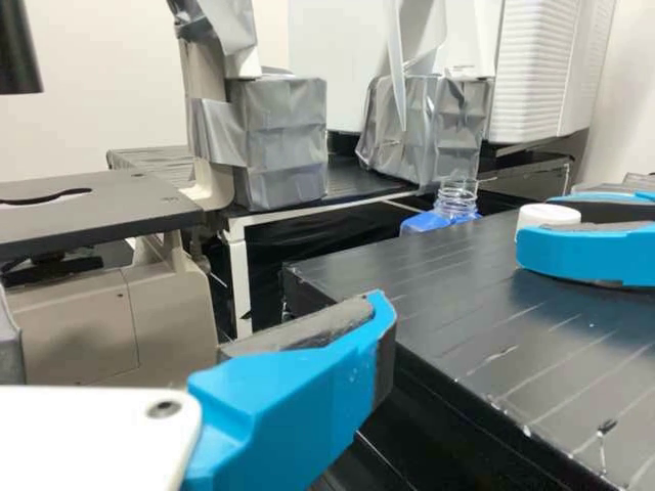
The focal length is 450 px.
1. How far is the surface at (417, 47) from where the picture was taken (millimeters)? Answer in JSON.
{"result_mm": 549}
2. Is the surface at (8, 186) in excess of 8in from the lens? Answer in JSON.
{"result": true}
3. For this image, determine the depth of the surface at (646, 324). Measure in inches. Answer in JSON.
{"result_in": 8.5}
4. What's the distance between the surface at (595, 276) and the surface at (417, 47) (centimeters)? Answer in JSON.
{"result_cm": 39.8}
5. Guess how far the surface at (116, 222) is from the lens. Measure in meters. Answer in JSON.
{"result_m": 0.291}
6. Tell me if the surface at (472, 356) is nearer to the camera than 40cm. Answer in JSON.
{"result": true}
